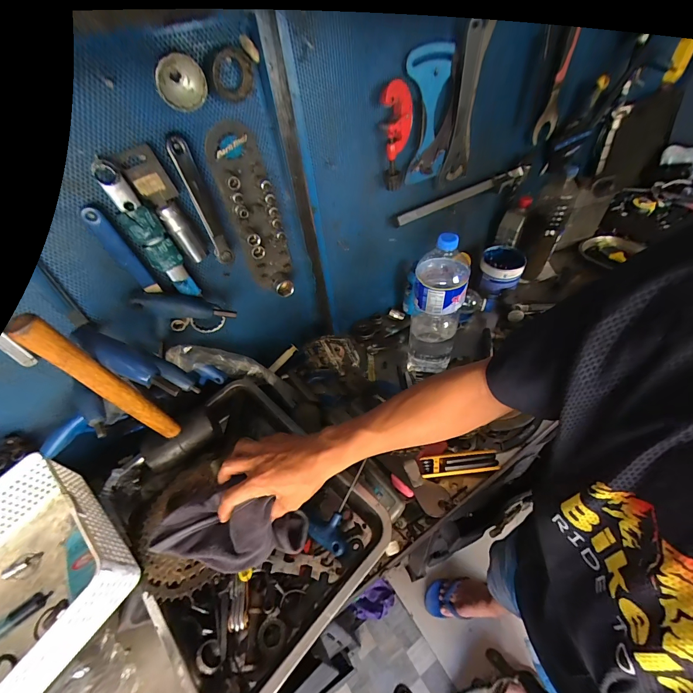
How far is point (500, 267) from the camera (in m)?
0.802
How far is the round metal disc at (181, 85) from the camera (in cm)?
35.8
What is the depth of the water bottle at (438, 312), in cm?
62.8
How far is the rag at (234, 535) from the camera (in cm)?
41.9
